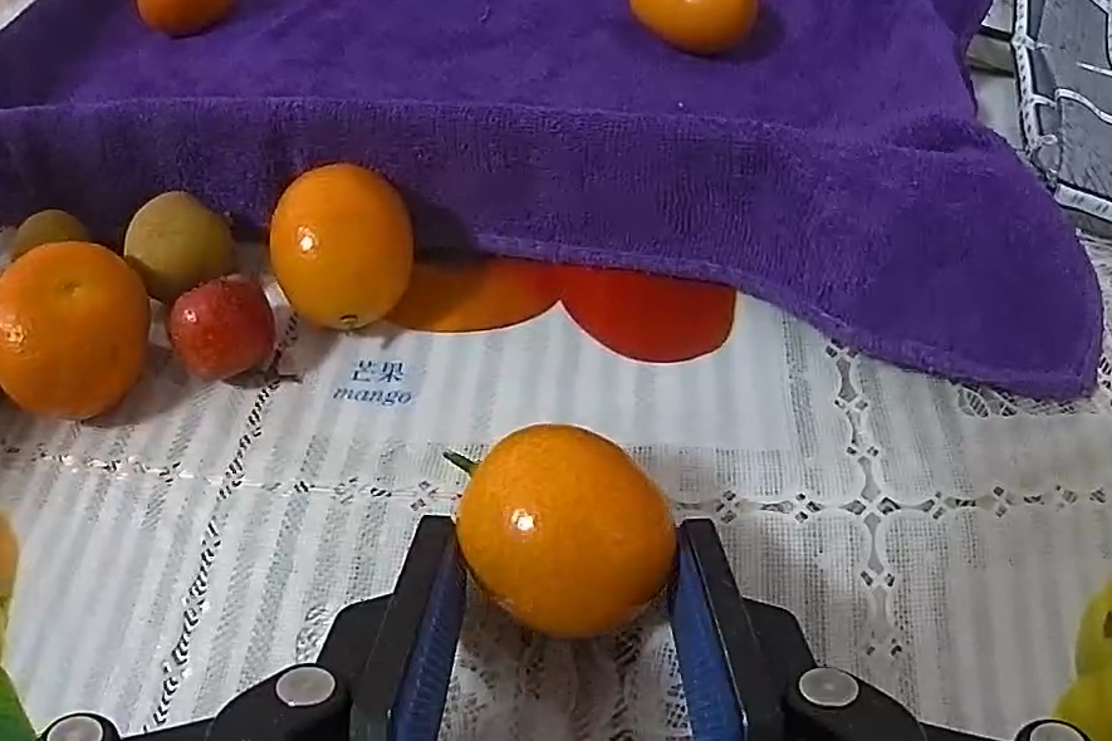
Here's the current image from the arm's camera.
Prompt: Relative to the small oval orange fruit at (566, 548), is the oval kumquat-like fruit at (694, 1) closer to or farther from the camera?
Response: farther

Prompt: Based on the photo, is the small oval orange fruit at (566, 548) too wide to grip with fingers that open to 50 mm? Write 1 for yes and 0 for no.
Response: 0

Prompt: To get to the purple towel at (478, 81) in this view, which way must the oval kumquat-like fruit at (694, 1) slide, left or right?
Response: left

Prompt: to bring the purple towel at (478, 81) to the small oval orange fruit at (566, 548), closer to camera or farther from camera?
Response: closer

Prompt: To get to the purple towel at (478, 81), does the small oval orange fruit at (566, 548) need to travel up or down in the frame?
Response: up

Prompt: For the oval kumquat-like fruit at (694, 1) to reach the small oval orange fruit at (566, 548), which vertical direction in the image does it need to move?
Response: down

